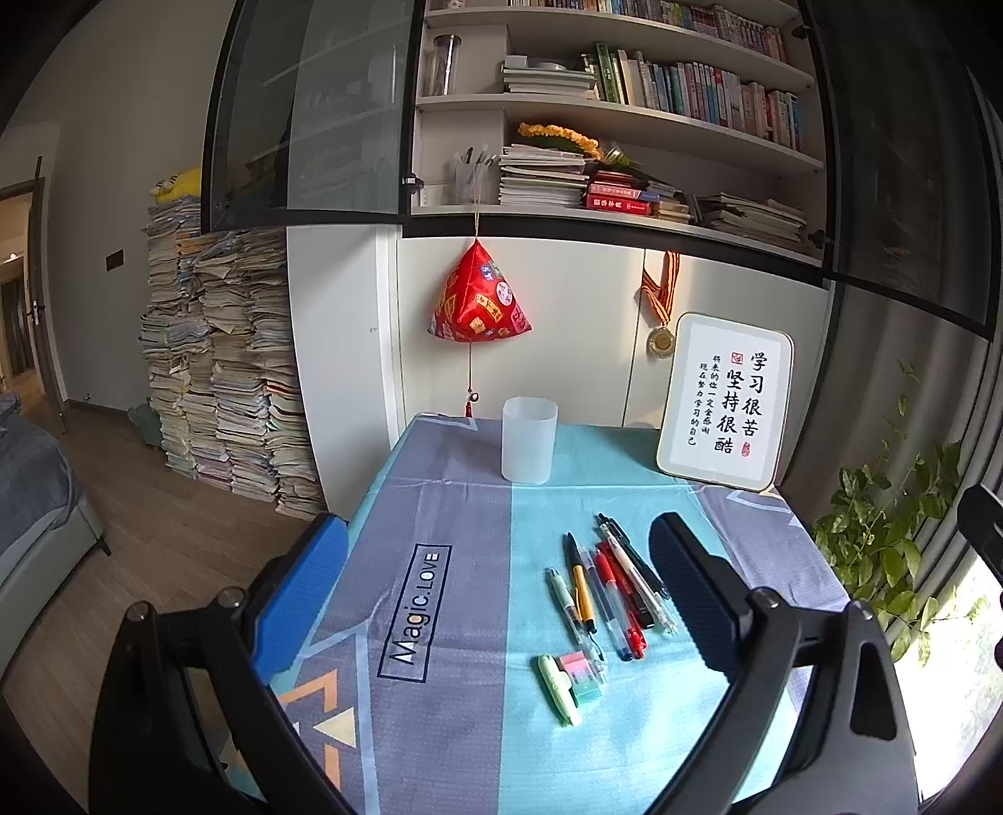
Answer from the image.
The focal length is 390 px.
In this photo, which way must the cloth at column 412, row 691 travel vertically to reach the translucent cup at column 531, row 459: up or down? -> up
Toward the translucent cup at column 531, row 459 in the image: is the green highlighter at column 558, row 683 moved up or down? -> up
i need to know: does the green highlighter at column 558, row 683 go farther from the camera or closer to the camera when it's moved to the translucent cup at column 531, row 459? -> farther
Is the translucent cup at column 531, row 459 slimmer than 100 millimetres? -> yes
